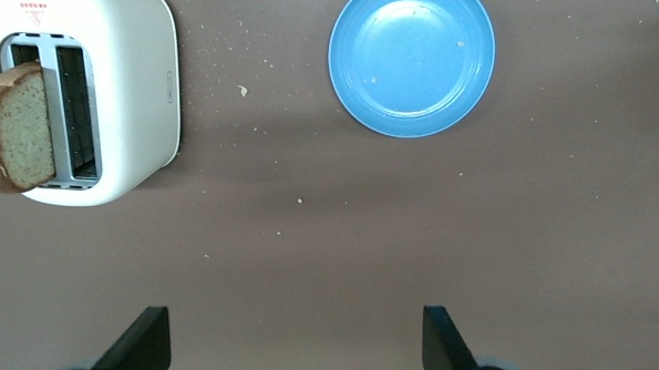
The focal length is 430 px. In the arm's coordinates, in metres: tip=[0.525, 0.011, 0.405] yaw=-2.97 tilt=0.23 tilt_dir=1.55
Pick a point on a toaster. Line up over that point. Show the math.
Toaster: pixel (101, 32)
Where the gripper would land: (330, 101)
Gap right in the picture ≈ -0.199 m
Gap up in the picture ≈ 0.098 m
Picture right, in the arm's axes = (cos(yaw), sin(yaw)) = (cos(-2.97), sin(-2.97)) = (-0.985, -0.171)
Picture up, in the arm's axes = (-sin(yaw), cos(yaw)) = (0.171, -0.985)
Move = gap right × picture right + gap up × picture up = -0.199 × (-0.985, -0.171) + 0.098 × (0.171, -0.985) = (0.213, -0.063) m
Target = tip + move = (0.525, 0.011) + (0.213, -0.063) = (0.738, -0.052) m
Distance to move = √(0.213² + (-0.063)²) = 0.222 m
Lined up to begin with (within 0.02 m)? 0.222 ≥ 0.02, so no
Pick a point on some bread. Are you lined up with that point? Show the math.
Bread: pixel (9, 126)
Where the gripper would land: (330, 101)
Gap right in the picture ≈ -0.261 m
Gap up in the picture ≈ 0.026 m (measured in the arm's xy plane; from this camera angle, the point appears below the landing spot)
Picture right, in the arm's axes = (cos(yaw), sin(yaw)) = (cos(-2.97), sin(-2.97)) = (-0.985, -0.171)
Picture up, in the arm's axes = (-sin(yaw), cos(yaw)) = (0.171, -0.985)
Move = gap right × picture right + gap up × picture up = -0.261 × (-0.985, -0.171) + 0.026 × (0.171, -0.985) = (0.262, 0.019) m
Target = tip + move = (0.525, 0.011) + (0.262, 0.019) = (0.787, 0.030) m
Distance to move = √(0.262² + 0.019²) = 0.263 m
Lined up (within 0.02 m)? 0.263 ≥ 0.02, so no
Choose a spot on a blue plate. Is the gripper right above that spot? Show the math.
Blue plate: pixel (413, 43)
Where the gripper would land: (330, 101)
Gap right in the picture ≈ 0.104 m
Gap up in the picture ≈ 0.071 m
Picture right, in the arm's axes = (cos(yaw), sin(yaw)) = (cos(-2.97), sin(-2.97)) = (-0.985, -0.171)
Picture up, in the arm's axes = (-sin(yaw), cos(yaw)) = (0.171, -0.985)
Move = gap right × picture right + gap up × picture up = 0.104 × (-0.985, -0.171) + 0.071 × (0.171, -0.985) = (-0.090, -0.088) m
Target = tip + move = (0.525, 0.011) + (-0.090, -0.088) = (0.435, -0.077) m
Distance to move = √((-0.090)² + (-0.088)²) = 0.126 m
Lined up (within 0.02 m)? 0.126 ≥ 0.02, so no
